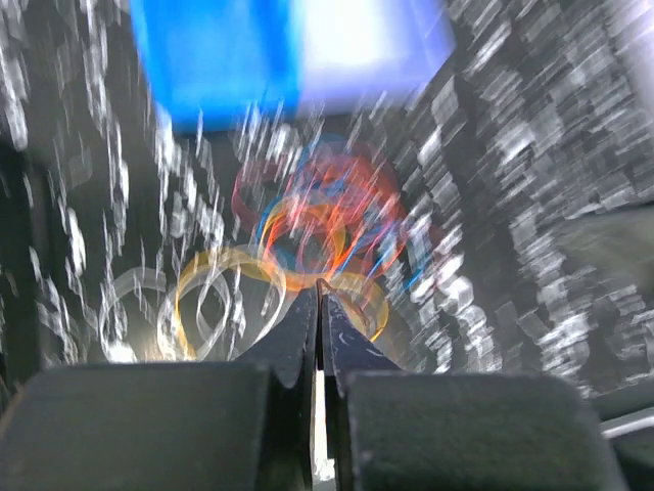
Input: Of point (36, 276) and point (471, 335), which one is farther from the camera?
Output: Point (471, 335)
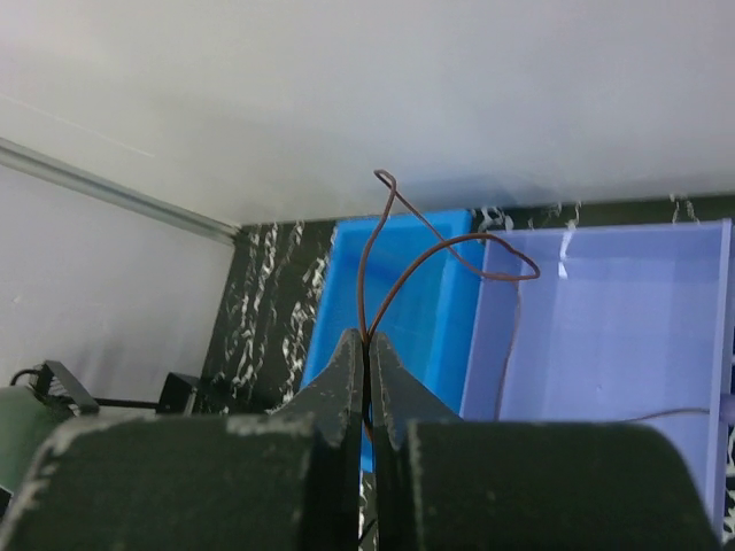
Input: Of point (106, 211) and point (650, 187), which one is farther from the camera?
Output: Point (106, 211)
